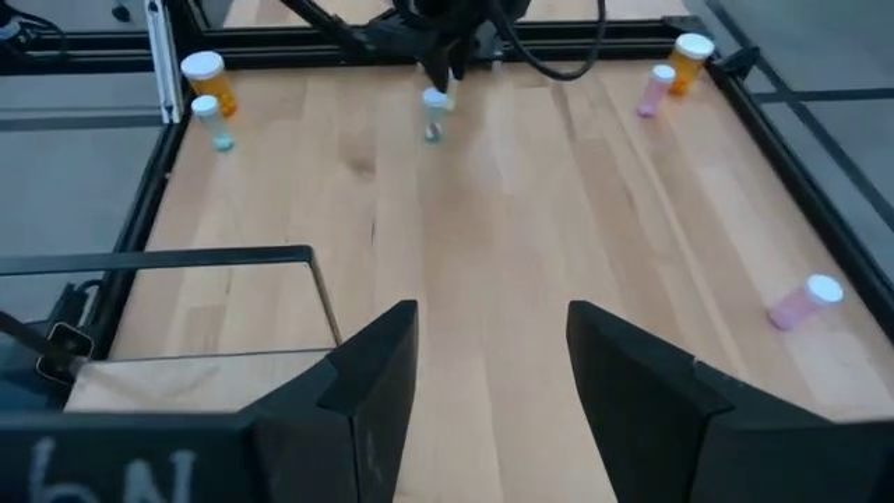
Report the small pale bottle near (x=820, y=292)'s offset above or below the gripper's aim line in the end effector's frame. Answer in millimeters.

Down 113 millimeters

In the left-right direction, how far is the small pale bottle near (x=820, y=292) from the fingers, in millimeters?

Right 304 millimeters

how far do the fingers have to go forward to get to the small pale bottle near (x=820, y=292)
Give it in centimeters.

25 centimeters

